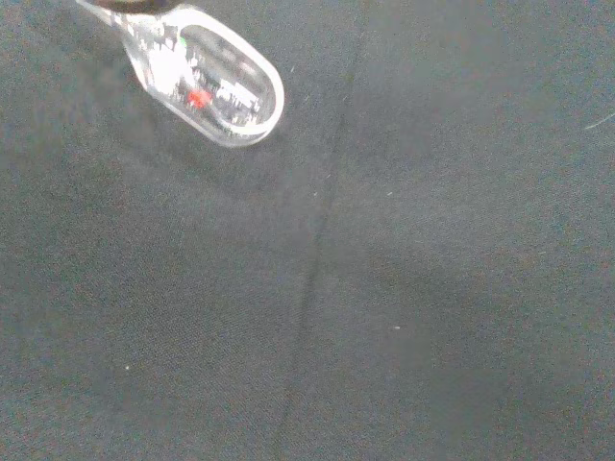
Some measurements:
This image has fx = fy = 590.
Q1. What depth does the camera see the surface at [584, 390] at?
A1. 23.6 cm.

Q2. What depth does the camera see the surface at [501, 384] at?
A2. 22.8 cm.

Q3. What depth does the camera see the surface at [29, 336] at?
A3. 19.2 cm.

